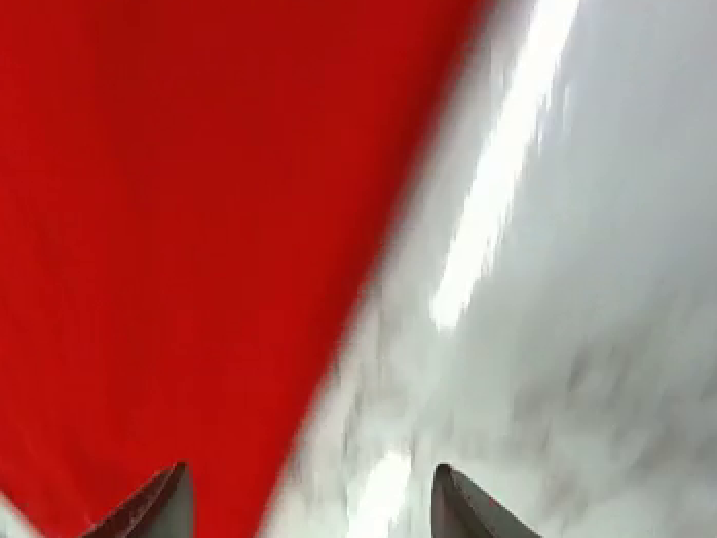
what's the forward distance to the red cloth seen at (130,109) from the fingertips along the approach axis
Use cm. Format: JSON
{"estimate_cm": 11.2}
